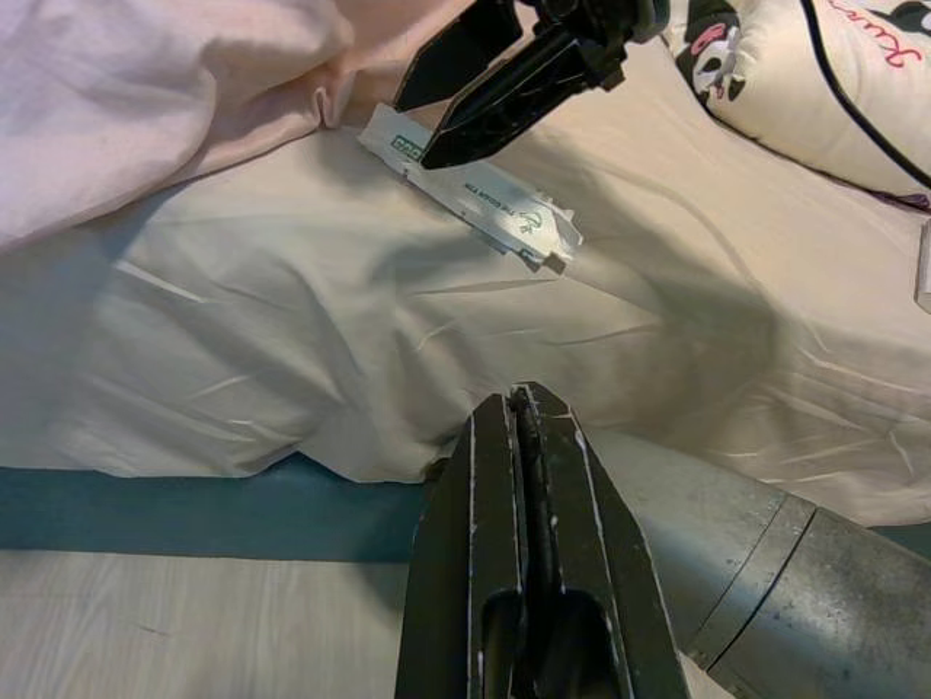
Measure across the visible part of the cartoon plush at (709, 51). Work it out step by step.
Actual size ≈ 6.3 cm
Edge pixels: (679, 54), (735, 50)
Size in pixels = sqrt((735 - 679)^2 + (54 - 50)^2) = 56 px
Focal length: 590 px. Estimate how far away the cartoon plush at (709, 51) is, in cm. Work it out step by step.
Depth = focal length * actual size / size in pixels = 590 * 6.3 / 56 = 66.4 cm
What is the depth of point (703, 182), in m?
0.489
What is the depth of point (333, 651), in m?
0.573
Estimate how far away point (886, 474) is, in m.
0.498
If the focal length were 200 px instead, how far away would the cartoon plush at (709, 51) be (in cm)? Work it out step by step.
Depth = focal length * actual size / size in pixels = 200 * 6.3 / 56 = 22.5 cm
